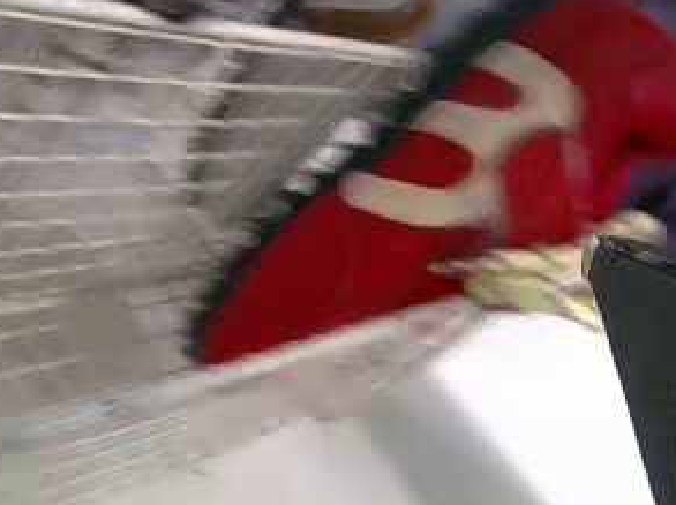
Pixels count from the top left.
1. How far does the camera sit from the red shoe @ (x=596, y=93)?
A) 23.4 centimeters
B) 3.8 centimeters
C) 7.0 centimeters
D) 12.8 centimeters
A
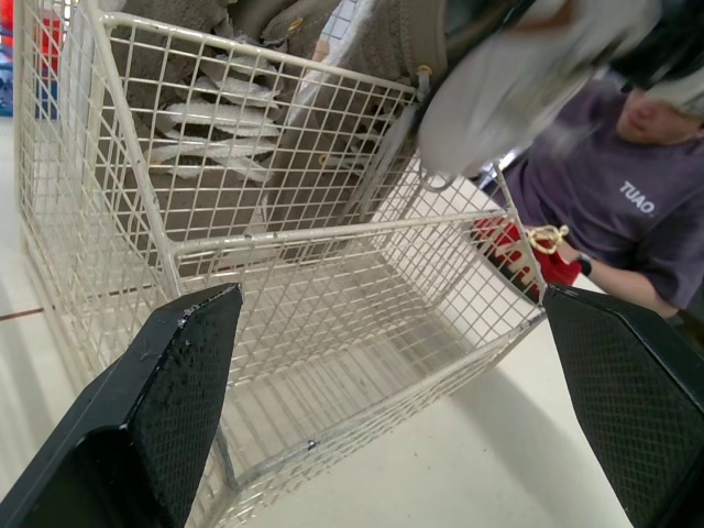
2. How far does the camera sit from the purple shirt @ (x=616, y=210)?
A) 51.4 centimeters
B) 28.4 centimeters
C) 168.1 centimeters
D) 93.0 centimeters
D
